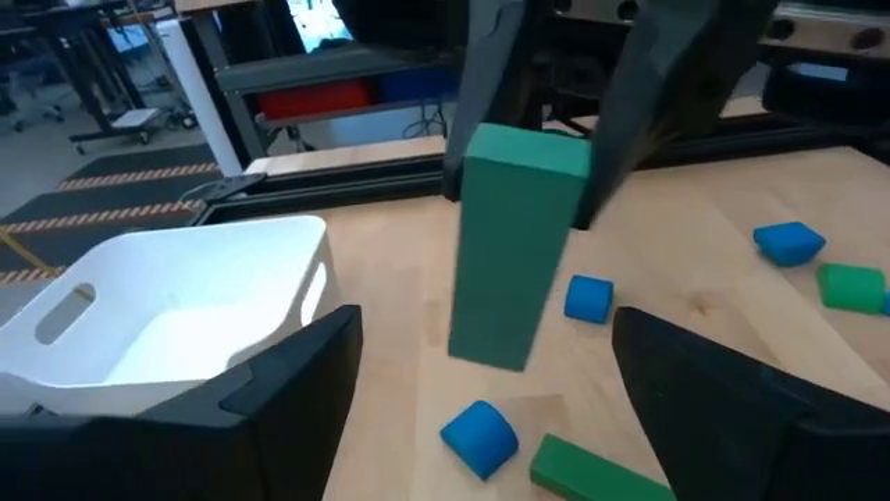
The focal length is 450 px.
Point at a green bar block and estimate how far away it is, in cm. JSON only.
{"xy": [526, 167], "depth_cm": 8.7}
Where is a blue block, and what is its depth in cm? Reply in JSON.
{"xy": [480, 439], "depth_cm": 25.0}
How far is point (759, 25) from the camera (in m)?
0.110
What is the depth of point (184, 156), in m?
3.303
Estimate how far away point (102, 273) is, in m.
0.354
